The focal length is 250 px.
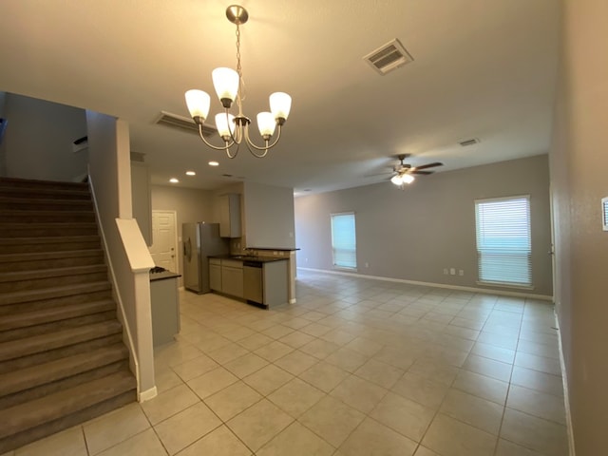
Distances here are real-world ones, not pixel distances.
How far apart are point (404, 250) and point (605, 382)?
19.3 feet

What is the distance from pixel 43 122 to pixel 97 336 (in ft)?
18.1

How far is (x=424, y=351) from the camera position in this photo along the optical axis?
3.04 meters

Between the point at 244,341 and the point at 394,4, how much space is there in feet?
12.1

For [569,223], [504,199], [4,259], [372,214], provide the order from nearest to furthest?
[569,223] < [4,259] < [504,199] < [372,214]

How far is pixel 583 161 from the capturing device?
4.00 feet

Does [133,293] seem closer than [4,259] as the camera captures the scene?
Yes

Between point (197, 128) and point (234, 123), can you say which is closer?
point (234, 123)

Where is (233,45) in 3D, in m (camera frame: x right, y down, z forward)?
(-0.48, -1.23, 1.67)

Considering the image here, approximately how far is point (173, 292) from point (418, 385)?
3.23 m

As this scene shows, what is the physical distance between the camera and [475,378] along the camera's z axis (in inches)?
97.8

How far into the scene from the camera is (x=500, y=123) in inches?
124

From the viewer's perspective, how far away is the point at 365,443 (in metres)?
1.76

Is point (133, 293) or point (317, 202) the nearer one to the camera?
point (133, 293)

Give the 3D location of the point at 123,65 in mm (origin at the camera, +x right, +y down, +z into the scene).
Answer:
(-1324, -1198, 1833)

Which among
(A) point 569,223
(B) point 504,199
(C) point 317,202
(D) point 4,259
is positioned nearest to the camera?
(A) point 569,223

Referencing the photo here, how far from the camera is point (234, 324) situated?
4.06 meters

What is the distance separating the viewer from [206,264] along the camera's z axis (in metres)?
6.23

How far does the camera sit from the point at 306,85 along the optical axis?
2178mm

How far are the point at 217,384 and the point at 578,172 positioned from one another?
320 cm

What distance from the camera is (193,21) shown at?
147 cm

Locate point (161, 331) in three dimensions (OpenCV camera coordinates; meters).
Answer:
(-1.94, 1.40, 3.38)

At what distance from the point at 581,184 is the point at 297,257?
8.47 meters
